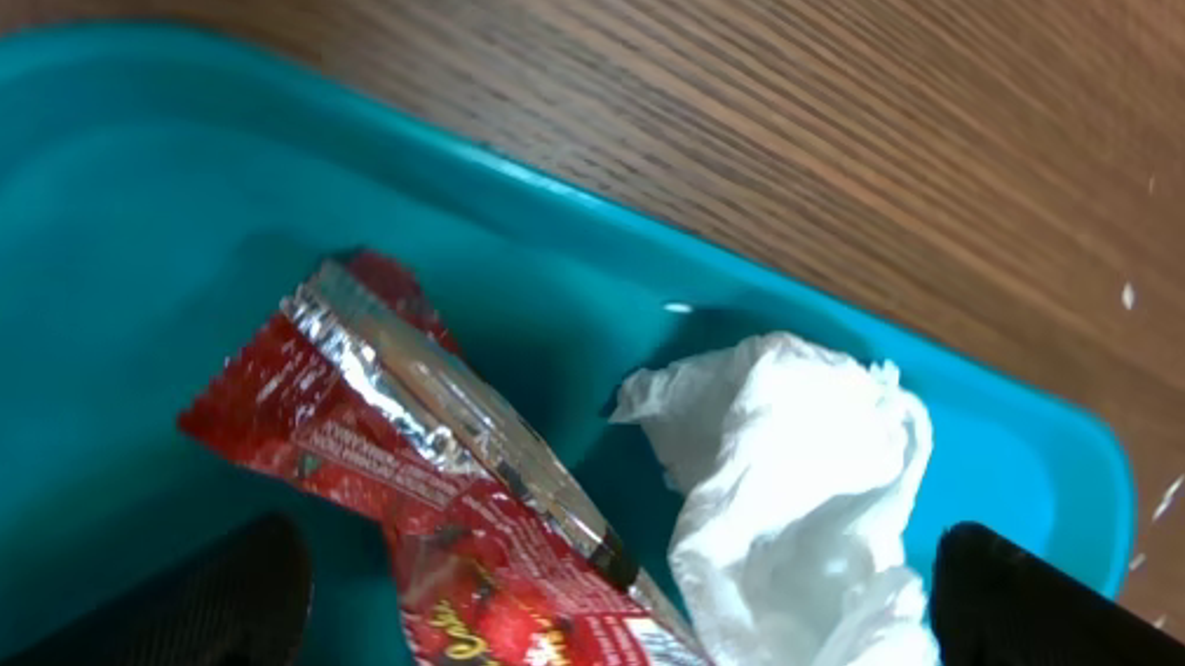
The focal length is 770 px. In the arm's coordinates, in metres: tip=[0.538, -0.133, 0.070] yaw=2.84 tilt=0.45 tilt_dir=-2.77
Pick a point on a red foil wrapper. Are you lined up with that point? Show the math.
Red foil wrapper: pixel (423, 456)
Going straight down, the gripper lands at: (543, 449)
Error right in the picture ≈ -0.020 m
Error up in the picture ≈ 0.003 m
Picture right, in the arm's axes = (cos(yaw), sin(yaw)) = (cos(2.84), sin(2.84)) = (-0.955, 0.297)
Picture up, in the arm's axes = (-sin(yaw), cos(yaw)) = (-0.297, -0.955)
Move = error right × picture right + error up × picture up = -0.020 × (-0.955, 0.297) + 0.003 × (-0.297, -0.955) = (0.018, -0.009) m
Goal = tip + move = (0.538, -0.133) + (0.018, -0.009) = (0.556, -0.142) m
Length of the move = √(0.018² + (-0.009)²) = 0.02012 m
Lined up (within 0.02 m)? 0.02012 ≥ 0.02, so no
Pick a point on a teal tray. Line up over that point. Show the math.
Teal tray: pixel (83, 212)
Going straight down, the gripper lands at: (543, 449)
Error right in the picture ≈ -0.071 m
Error up in the picture ≈ 0.039 m
Picture right, in the arm's axes = (cos(yaw), sin(yaw)) = (cos(2.84), sin(2.84)) = (-0.955, 0.297)
Picture up, in the arm's axes = (-sin(yaw), cos(yaw)) = (-0.297, -0.955)
Move = error right × picture right + error up × picture up = -0.071 × (-0.955, 0.297) + 0.039 × (-0.297, -0.955) = (0.056, -0.058) m
Goal = tip + move = (0.538, -0.133) + (0.056, -0.058) = (0.594, -0.191) m
Length of the move = √(0.056² + (-0.058)²) = 0.081 m
Already lined up (within 0.02 m)? 0.081 ≥ 0.02, so no
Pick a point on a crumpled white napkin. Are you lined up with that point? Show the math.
Crumpled white napkin: pixel (796, 481)
Going straight down, the gripper lands at: (543, 449)
Error right in the picture ≈ 0.056 m
Error up in the picture ≈ -0.017 m
Picture right, in the arm's axes = (cos(yaw), sin(yaw)) = (cos(2.84), sin(2.84)) = (-0.955, 0.297)
Picture up, in the arm's axes = (-sin(yaw), cos(yaw)) = (-0.297, -0.955)
Move = error right × picture right + error up × picture up = 0.056 × (-0.955, 0.297) + (-0.017) × (-0.297, -0.955) = (-0.048, 0.033) m
Goal = tip + move = (0.538, -0.133) + (-0.048, 0.033) = (0.490, -0.100) m
Length of the move = √((-0.048)² + 0.033²) = 0.058 m
Lined up (within 0.02 m)? 0.058 ≥ 0.02, so no
